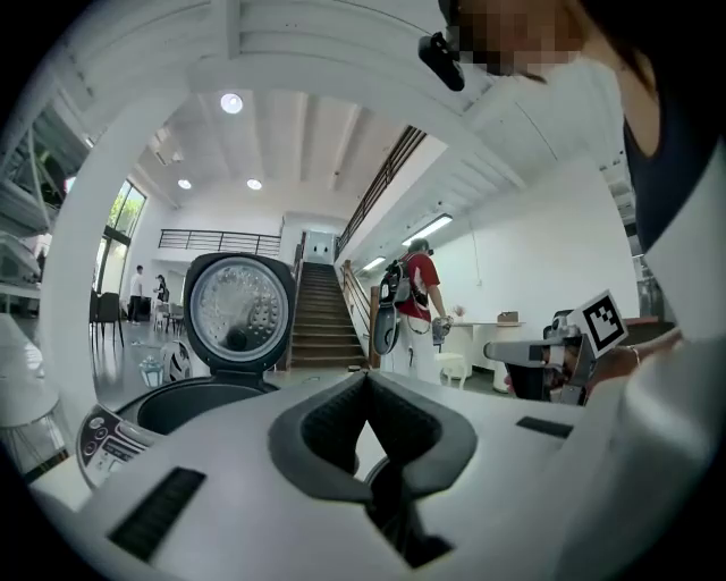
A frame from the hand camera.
point (465, 182) vs point (258, 165) farther = point (258, 165)
more remote of point (455, 190) and point (436, 173) = point (455, 190)
point (463, 379) z distance from camera (metres) = 1.69
depth of point (259, 306) (metres) = 0.35
point (238, 300) observed depth (metres) = 0.34
